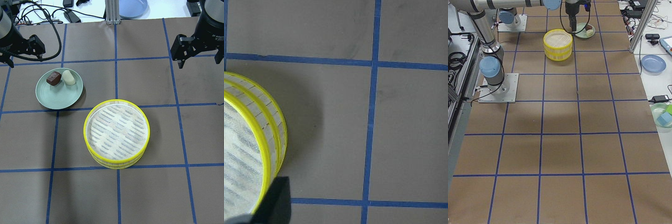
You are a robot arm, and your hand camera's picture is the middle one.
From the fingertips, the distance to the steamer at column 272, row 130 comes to 271 millimetres.
